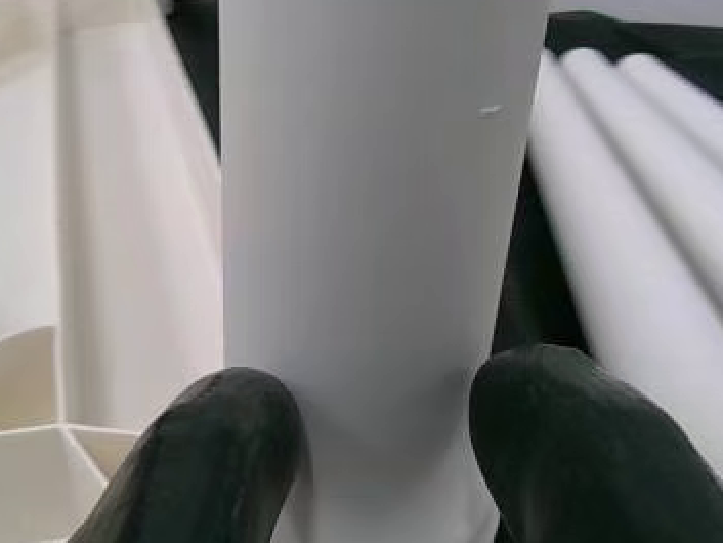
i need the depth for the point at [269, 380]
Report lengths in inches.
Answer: Close to 3.6 inches.
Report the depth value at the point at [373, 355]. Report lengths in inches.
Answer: The camera is 3.8 inches from the point at [373, 355].
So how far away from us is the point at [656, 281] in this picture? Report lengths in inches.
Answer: About 9.3 inches from the camera.
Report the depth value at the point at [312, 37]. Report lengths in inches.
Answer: About 3.3 inches from the camera.
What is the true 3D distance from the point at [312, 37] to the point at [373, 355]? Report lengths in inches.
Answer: Looks like 1.4 inches.
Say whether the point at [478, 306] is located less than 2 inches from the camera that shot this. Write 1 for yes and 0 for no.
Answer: 0
